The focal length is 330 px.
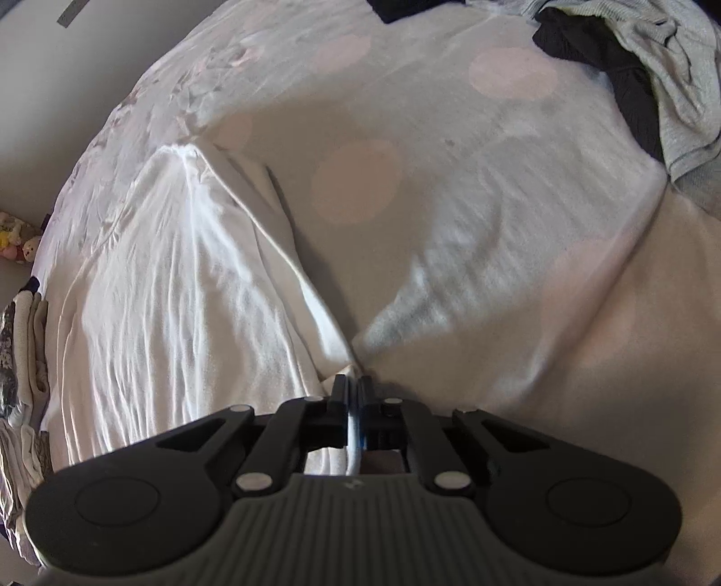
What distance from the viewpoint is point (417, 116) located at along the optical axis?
213 millimetres

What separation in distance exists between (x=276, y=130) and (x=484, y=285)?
0.776ft

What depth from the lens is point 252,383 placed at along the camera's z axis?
212 millimetres

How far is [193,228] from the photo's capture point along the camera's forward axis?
0.965ft

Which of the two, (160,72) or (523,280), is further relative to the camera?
(160,72)

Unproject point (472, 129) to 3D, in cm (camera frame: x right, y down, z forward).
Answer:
(7.8, -11.5, 19.2)

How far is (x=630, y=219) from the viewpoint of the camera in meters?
0.133

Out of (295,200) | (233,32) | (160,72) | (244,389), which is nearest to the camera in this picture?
(244,389)

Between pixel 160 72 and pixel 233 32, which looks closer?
pixel 233 32

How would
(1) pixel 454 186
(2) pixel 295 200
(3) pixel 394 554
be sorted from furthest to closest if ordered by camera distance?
(2) pixel 295 200, (1) pixel 454 186, (3) pixel 394 554

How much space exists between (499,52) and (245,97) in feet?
0.926

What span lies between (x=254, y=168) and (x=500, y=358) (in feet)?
0.793

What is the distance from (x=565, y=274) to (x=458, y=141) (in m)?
0.110

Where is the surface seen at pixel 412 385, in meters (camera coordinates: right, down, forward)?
(0.030, 0.042, 0.169)

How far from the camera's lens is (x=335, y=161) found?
235 millimetres

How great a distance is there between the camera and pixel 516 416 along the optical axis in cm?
14.2

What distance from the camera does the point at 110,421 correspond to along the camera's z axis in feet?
0.981

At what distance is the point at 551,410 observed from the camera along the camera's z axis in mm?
135

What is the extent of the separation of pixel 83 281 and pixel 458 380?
55.8 centimetres

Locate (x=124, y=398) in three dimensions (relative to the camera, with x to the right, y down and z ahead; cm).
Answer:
(-24.6, 10.2, 28.9)

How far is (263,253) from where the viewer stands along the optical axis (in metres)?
0.232

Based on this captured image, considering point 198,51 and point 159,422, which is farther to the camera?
point 198,51

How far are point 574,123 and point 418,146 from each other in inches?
4.34
